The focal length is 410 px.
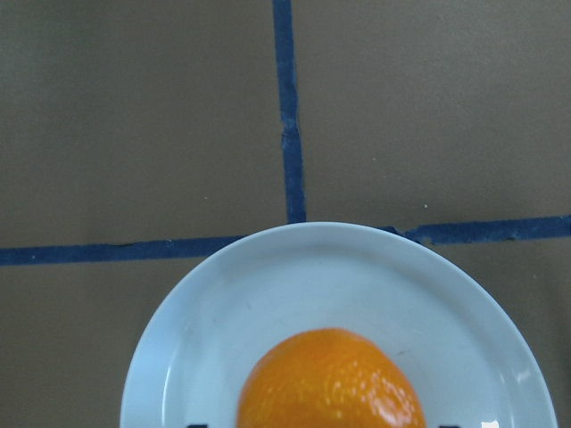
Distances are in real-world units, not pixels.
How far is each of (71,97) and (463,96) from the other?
0.213 m

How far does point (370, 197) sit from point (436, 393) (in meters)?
0.094

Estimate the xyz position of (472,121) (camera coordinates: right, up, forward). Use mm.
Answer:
(89, 44, 198)

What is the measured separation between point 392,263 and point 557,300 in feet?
0.246

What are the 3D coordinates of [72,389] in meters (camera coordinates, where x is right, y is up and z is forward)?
(-0.114, -0.094, 0.219)

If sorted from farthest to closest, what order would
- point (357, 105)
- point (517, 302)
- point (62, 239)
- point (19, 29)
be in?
point (19, 29) → point (62, 239) → point (357, 105) → point (517, 302)

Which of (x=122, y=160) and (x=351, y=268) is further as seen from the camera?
(x=122, y=160)

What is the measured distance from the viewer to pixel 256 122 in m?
0.217

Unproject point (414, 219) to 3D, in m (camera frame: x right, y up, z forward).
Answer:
(0.061, -0.003, 0.198)

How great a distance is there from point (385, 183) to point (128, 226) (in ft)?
0.452

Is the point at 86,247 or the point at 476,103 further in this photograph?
the point at 86,247

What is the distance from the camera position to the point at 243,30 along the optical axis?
22.3 cm

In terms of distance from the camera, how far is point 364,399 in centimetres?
15.1

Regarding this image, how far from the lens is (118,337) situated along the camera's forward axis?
21.8cm

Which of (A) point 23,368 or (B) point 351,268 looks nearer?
(B) point 351,268

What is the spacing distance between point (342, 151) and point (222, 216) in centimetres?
7.0

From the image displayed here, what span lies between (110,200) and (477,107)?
7.71 inches

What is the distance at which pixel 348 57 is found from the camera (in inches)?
8.34

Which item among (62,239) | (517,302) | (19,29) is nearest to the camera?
(517,302)

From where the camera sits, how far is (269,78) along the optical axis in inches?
8.58

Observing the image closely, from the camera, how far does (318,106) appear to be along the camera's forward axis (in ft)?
0.695

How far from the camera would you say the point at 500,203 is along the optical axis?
19.2 centimetres

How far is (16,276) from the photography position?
0.232m
